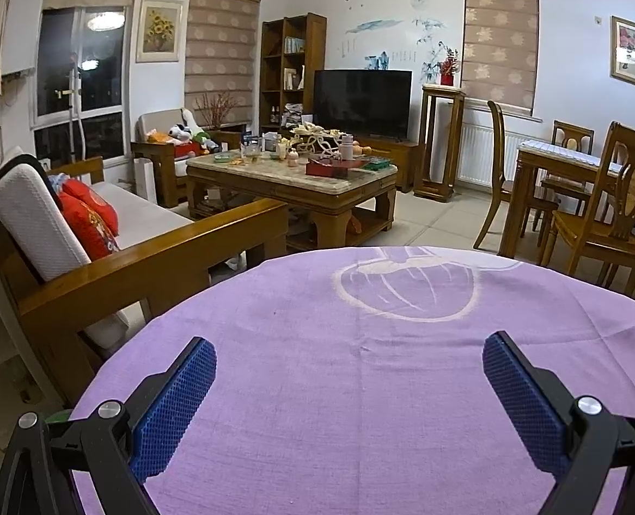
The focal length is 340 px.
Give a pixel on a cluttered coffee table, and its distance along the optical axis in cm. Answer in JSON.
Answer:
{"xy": [297, 181], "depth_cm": 179.3}

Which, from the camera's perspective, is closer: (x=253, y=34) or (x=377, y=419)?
(x=377, y=419)

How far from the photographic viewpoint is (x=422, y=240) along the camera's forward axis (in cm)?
225.9

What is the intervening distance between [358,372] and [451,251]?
0.244m

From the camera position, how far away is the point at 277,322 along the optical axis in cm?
30.2

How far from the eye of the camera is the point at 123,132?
9.679 feet

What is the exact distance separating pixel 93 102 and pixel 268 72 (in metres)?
2.370

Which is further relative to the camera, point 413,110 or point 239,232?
point 413,110

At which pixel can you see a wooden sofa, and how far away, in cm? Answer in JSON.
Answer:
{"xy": [128, 263], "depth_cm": 76.1}

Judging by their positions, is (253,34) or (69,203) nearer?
(69,203)

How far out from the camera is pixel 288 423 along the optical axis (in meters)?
0.207

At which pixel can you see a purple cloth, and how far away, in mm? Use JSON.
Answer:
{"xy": [357, 399], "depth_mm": 225}

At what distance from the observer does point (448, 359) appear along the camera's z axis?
256mm

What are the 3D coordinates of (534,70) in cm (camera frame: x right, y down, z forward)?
(216.5, -191.3, 250.3)

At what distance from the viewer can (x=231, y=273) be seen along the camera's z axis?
105.9 centimetres

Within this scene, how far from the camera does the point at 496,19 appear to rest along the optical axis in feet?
8.206

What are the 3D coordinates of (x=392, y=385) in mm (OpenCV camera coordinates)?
(54, 97, 235)

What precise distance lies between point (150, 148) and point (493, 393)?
326.0cm

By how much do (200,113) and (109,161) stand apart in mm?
1244

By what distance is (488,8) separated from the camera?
8.167ft
